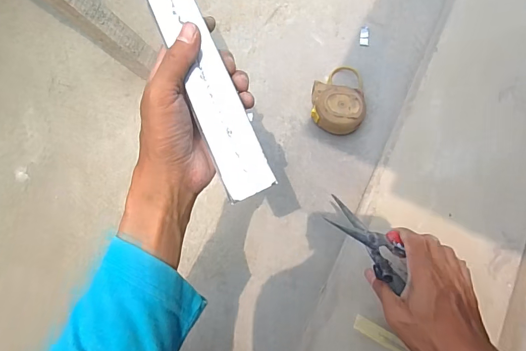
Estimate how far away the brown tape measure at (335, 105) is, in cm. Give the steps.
Edges: (339, 66), (339, 135)
Physical size ≈ 10.7 cm
Size in pixels = 135 − 66 = 69 px
Focal length ≈ 360 px
Depth = focal length × physical size ÷ size in pixels = 360 × 10.7 ÷ 69 = 55.8 cm
